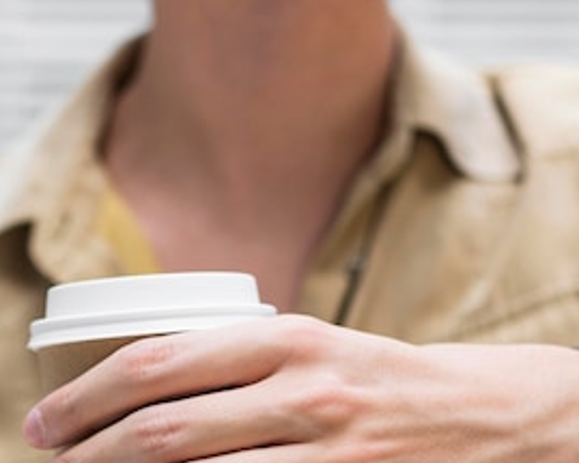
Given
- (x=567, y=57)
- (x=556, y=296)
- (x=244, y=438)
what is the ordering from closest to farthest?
(x=244, y=438)
(x=556, y=296)
(x=567, y=57)

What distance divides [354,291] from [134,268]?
0.23 meters

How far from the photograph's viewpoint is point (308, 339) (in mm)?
1139

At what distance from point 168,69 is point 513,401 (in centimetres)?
92

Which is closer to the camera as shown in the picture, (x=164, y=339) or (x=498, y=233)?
(x=164, y=339)

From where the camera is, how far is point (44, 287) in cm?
196

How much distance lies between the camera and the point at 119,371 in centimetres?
111

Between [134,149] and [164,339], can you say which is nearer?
[164,339]

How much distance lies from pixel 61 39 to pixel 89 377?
335cm

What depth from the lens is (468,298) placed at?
1.91 m

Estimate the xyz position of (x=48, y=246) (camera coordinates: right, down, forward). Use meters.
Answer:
(-0.24, 0.02, 1.94)

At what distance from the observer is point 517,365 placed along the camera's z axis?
1.27 m

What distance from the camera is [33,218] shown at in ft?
6.42

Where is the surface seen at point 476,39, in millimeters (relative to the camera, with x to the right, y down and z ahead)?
(425, -434, 4396)

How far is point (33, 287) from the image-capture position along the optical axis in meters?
1.97

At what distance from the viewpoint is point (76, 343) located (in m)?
1.15

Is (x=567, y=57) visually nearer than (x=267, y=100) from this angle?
No

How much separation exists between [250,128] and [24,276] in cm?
28

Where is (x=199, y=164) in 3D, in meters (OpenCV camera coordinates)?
(-0.10, -0.07, 2.05)

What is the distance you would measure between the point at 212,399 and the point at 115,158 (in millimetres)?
1019

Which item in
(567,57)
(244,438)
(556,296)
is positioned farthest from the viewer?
(567,57)

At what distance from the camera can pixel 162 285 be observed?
3.74 feet

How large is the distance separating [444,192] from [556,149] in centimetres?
12
